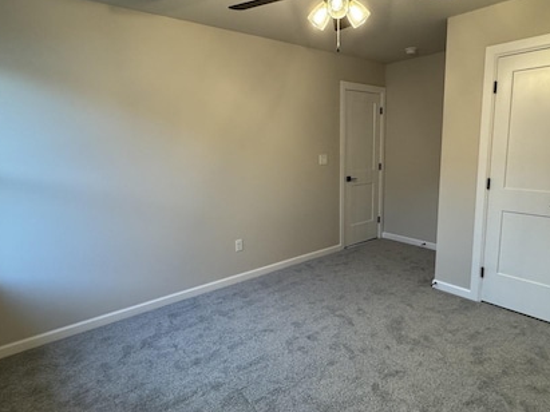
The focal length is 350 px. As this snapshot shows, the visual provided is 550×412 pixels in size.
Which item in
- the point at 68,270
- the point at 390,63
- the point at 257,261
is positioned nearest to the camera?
the point at 68,270

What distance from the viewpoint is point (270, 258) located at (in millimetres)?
3858

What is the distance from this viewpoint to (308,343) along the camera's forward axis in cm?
249

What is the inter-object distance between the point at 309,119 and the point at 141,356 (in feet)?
9.26

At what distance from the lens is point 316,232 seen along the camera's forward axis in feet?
13.9

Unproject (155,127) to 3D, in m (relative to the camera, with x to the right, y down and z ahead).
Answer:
(-0.97, -0.66, 2.96)

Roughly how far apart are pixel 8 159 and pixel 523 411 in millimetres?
3442

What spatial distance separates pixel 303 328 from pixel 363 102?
3047mm

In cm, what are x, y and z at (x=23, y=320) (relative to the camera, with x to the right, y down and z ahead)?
(-174, 80, 260)

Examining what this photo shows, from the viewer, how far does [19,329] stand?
8.51 feet

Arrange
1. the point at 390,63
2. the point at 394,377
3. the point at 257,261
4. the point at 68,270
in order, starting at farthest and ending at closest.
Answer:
1. the point at 390,63
2. the point at 257,261
3. the point at 68,270
4. the point at 394,377

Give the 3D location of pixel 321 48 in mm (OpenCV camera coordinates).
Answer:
(552, -1799, 3882)

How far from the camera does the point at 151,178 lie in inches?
118

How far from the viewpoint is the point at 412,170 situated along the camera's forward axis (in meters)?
4.53

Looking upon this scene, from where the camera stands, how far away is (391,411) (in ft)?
6.02

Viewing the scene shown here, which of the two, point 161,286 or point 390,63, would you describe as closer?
point 161,286

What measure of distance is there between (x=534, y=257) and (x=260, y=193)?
2.50m

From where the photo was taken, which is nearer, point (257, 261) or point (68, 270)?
point (68, 270)

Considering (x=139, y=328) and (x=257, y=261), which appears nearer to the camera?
(x=139, y=328)

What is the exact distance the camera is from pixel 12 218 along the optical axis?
250 cm

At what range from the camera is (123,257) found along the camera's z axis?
9.69ft

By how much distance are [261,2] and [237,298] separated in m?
2.40

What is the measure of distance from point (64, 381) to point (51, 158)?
1477mm
